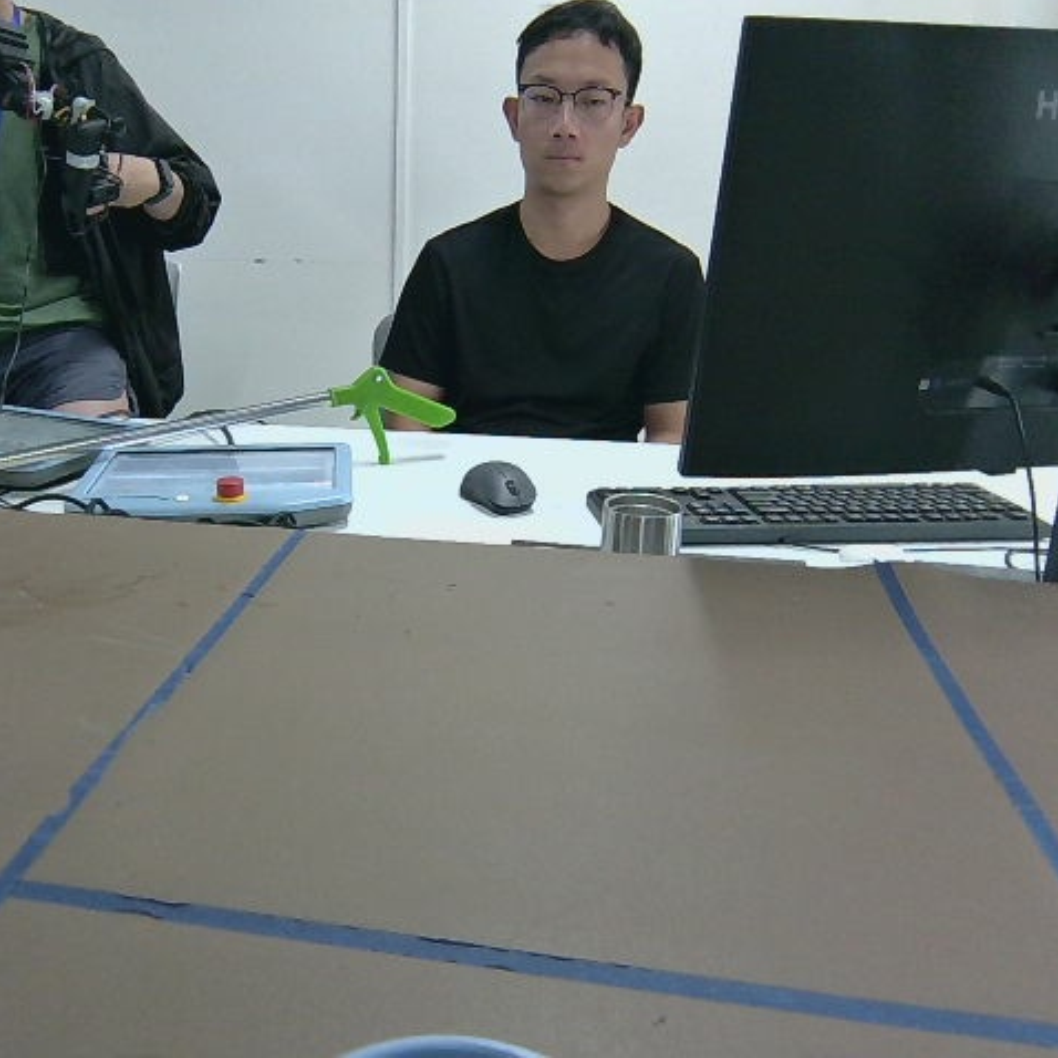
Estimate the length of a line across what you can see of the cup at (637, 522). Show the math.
Actual size ≈ 5.7 cm
Edge pixels: (600, 521), (680, 524)
Size in pixels = √((680 − 600)² + (524 − 521)²) = 80 px
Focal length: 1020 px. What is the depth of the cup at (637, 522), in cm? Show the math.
Distance = focal length × actual size / size in pixels = 1020 × 5.7 / 80 = 72.7 cm
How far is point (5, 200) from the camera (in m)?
1.73
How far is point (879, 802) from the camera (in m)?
0.44
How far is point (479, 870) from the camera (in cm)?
39.3
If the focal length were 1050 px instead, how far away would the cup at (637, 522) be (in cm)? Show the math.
Distance = focal length × actual size / size in pixels = 1050 × 5.7 / 80 = 74.8 cm
